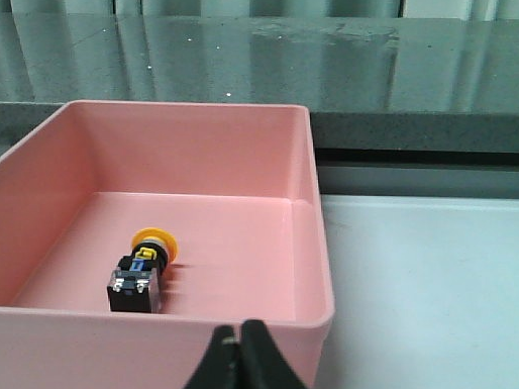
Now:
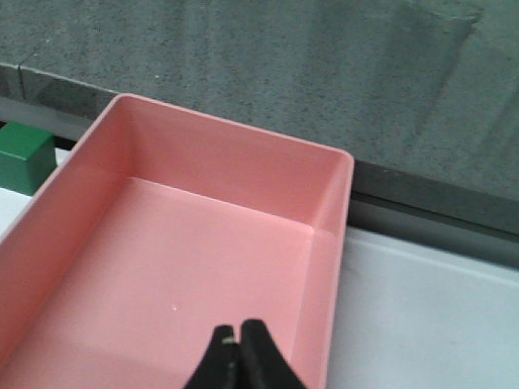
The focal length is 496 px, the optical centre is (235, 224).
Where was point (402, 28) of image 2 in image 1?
[328, 43]
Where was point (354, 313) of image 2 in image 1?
[350, 255]
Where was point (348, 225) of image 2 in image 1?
[323, 191]
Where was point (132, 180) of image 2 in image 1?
[97, 195]
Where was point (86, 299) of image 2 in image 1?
[60, 286]
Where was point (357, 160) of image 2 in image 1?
[312, 112]
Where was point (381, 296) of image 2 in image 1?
[373, 238]
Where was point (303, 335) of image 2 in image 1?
[298, 263]
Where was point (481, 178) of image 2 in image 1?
[434, 107]
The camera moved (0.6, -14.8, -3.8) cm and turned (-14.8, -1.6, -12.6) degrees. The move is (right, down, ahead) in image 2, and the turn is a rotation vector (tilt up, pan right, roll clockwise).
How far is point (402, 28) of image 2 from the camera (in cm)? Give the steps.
Match in image 1: (328, 43)
Lens distortion: small
Corrected for the turn = (328, 43) rotated by (14.8, 1.6, 12.6) degrees = (414, -90)
Shift in y = -90 - 28 = -118 px
Pixels from centre = -90 - 224 = -314 px
Depth = (focal length * move down - pixels from centre * move ahead) / shift = (496 * (-14.8) - (-314) * (-3.8)) / (-118) = (-7340.8 - 1193.2) / (-118) = -8534 / (-118) = 72.3 cm
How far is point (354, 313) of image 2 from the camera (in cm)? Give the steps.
Match in image 1: (350, 255)
Lens distortion: small
Corrected for the turn = (350, 255) rotated by (14.8, 1.6, 12.6) degrees = (370, 153)
Shift in y = 153 - 313 = -160 px
Pixels from centre = 153 - 224 = -71 px
Depth = (focal length * move down - pixels from centre * move ahead) / shift = (496 * (-14.8) - (-71) * (-3.8)) / (-160) = (-7340.8 - 269.8) / (-160) = -7610.6 / (-160) = 47.6 cm
